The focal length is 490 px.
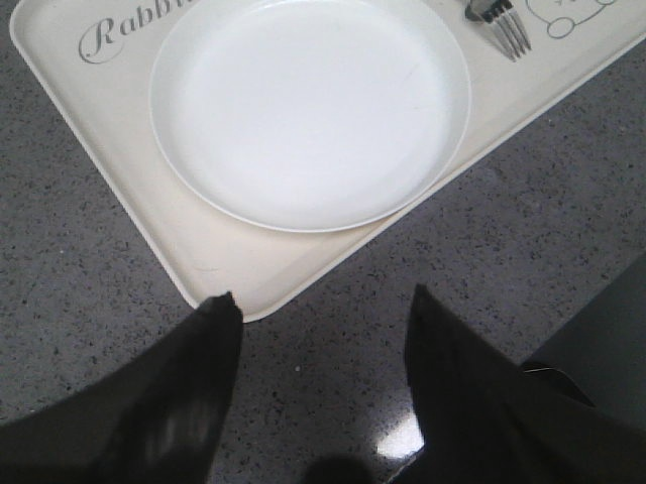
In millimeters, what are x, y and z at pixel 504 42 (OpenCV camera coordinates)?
(118, -115, 325)

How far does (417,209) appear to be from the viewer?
0.933 feet

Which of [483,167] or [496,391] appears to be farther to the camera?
[483,167]

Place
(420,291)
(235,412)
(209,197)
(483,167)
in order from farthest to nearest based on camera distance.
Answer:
(483,167) > (209,197) > (235,412) > (420,291)

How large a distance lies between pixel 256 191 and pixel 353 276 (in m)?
0.074

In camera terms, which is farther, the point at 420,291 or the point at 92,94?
the point at 92,94

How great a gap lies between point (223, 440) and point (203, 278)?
0.081m

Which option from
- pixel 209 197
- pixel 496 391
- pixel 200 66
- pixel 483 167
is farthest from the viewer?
pixel 200 66

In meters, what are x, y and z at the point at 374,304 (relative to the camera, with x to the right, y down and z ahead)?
(0.027, 0.045, 0.263)

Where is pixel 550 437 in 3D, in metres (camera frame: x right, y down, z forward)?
(0.030, 0.029, 0.067)

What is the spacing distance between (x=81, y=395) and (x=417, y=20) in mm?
300

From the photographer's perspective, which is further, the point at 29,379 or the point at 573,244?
the point at 573,244

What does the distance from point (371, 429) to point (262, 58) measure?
9.01 inches

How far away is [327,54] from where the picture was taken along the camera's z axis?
322 mm

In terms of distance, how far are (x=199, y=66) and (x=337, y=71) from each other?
0.288 feet

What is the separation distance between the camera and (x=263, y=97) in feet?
1.016

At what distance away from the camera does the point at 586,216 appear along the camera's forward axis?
0.284 m

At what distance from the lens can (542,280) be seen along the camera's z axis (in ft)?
0.884

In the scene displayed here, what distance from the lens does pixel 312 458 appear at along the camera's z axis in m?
0.235

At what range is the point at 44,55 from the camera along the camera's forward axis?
324 millimetres

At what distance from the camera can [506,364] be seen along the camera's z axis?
0.087 meters

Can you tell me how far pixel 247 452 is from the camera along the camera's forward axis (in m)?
0.236

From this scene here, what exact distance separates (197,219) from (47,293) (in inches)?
3.40
